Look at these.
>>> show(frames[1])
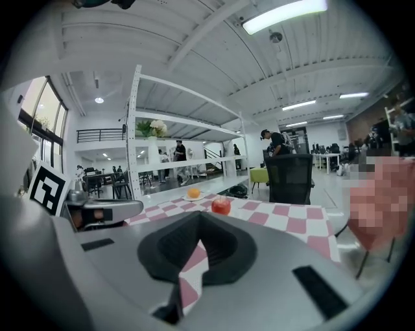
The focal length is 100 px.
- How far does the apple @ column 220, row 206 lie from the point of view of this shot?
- 14.2 in
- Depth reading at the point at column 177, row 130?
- 46.8 in
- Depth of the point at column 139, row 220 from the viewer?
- 15.2 in
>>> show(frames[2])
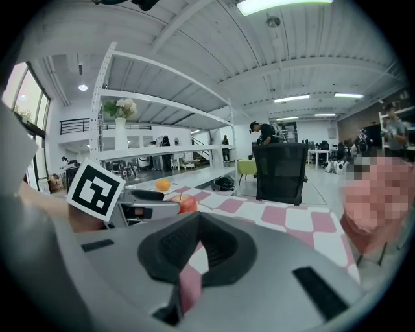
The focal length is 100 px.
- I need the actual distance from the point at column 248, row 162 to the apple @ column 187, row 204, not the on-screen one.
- 86.3 in
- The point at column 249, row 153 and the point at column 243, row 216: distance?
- 203.1 in
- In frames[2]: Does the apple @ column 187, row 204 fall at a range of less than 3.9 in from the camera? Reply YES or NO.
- NO
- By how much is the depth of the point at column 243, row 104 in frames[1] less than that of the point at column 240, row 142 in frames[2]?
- 78.8 in
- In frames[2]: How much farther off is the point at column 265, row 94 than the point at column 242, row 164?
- 20.8 in
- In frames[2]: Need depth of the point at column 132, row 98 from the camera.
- 21.1 in
